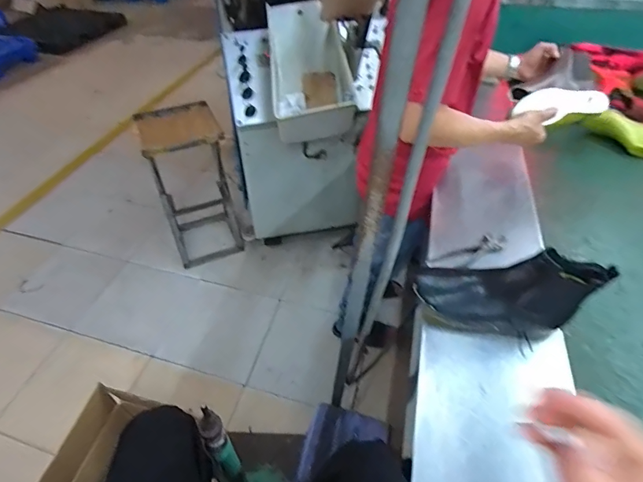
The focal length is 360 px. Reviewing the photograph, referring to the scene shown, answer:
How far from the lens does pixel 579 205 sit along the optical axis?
0.96m

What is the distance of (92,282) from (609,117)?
2.04 m

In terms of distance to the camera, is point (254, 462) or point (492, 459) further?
point (254, 462)

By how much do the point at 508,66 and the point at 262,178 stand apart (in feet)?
3.10

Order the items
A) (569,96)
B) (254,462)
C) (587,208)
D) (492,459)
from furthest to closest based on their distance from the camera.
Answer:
(254,462) > (587,208) > (569,96) > (492,459)

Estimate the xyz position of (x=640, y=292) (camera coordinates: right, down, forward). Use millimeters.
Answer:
(620, 100, 754)

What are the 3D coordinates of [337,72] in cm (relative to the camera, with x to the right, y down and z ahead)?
(5.0, -59.1, 127.7)

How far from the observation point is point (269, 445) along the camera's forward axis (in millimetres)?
1225

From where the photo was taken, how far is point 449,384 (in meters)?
0.60

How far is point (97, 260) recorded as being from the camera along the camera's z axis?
5.473 ft

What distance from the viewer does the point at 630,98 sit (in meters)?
1.21

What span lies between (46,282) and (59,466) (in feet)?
3.60

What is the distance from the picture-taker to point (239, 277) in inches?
68.53

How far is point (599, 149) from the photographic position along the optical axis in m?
1.21

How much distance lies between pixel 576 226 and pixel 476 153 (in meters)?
0.36

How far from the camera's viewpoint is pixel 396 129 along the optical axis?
430mm

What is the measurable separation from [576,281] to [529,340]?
0.458 feet

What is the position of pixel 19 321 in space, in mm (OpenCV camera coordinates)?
(-1246, 329, 1409)

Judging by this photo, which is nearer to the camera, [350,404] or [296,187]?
[350,404]

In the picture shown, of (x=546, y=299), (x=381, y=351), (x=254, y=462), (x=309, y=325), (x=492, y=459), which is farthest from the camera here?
(x=309, y=325)

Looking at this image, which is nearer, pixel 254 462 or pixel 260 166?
pixel 254 462

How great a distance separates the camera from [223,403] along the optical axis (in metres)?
1.29

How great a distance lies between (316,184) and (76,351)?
1192mm
